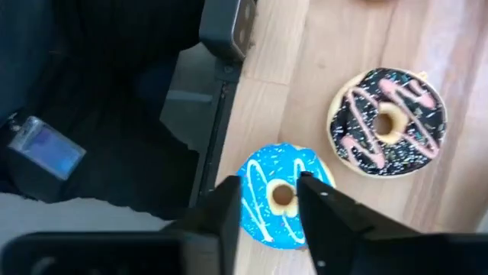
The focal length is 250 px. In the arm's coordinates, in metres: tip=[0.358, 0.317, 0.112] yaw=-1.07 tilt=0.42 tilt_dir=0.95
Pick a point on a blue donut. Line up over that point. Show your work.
Blue donut: pixel (278, 194)
Where the gripper would land: (279, 165)
Error right in the image ≈ -0.001 m
Error up in the image ≈ -0.025 m
Image right, in the arm's axes = (cos(yaw), sin(yaw)) = (cos(-1.07), sin(-1.07)) = (0.480, -0.877)
Image up, in the arm's axes = (-sin(yaw), cos(yaw)) = (0.877, 0.480)
Move = error right × image right + error up × image up = -0.001 × (0.480, -0.877) + (-0.025) × (0.877, 0.480) = (-0.022, -0.011) m
Goal = tip + move = (0.358, 0.317) + (-0.022, -0.011) = (0.336, 0.306) m
Length of the move = √((-0.022)² + (-0.011)²) = 0.025 m
Lined up already (within 0.02 m)? 0.025 ≥ 0.02, so no
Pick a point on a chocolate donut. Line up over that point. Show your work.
Chocolate donut: pixel (387, 121)
Where the gripper would land: (279, 165)
Error right in the image ≈ 0.082 m
Error up in the image ≈ 0.033 m
Image right, in the arm's axes = (cos(yaw), sin(yaw)) = (cos(-1.07), sin(-1.07)) = (0.480, -0.877)
Image up, in the arm's axes = (-sin(yaw), cos(yaw)) = (0.877, 0.480)
Move = error right × image right + error up × image up = 0.082 × (0.480, -0.877) + 0.033 × (0.877, 0.480) = (0.068, -0.056) m
Goal = tip + move = (0.358, 0.317) + (0.068, -0.056) = (0.426, 0.261) m
Length of the move = √(0.068² + (-0.056)²) = 0.088 m
Lined up already (within 0.02 m)? 0.088 ≥ 0.02, so no
